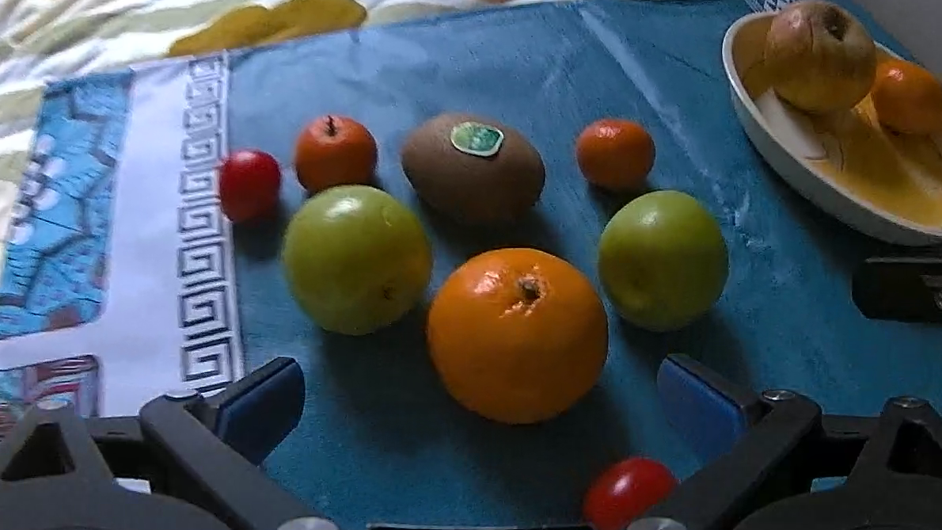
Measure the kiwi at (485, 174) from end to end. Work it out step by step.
True size ≈ 6.3 cm
Edges: (404, 142), (539, 196)
Size in the image = √((539 − 404)² + (196 − 142)²) = 145 px
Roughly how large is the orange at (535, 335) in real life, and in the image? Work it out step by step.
True size ≈ 6.0 cm
Edges: (427, 335), (607, 335)
Size in the image = 607 − 427 = 180 px
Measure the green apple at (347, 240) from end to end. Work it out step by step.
True size ≈ 5.3 cm
Edges: (323, 192), (389, 324)
Size in the image = √((389 − 323)² + (324 − 192)²) = 148 px
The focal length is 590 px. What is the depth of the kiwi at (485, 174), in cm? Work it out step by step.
Depth = focal length × true size / size in the image = 590 × 6.3 / 145 = 25.6 cm
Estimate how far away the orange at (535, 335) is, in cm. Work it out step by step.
Depth = focal length × true size / size in the image = 590 × 6.0 / 180 = 19.7 cm
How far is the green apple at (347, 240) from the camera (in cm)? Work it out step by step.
Depth = focal length × true size / size in the image = 590 × 5.3 / 148 = 21.1 cm
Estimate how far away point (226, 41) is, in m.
0.668
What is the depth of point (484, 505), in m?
0.186
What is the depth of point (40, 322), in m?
0.210
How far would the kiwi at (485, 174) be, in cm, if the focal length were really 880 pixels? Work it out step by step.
Depth = focal length × true size / size in the image = 880 × 6.3 / 145 = 38.2 cm
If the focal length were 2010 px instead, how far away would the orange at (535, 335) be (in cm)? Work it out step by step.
Depth = focal length × true size / size in the image = 2010 × 6.0 / 180 = 67.0 cm
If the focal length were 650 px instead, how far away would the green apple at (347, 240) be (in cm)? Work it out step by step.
Depth = focal length × true size / size in the image = 650 × 5.3 / 148 = 23.3 cm
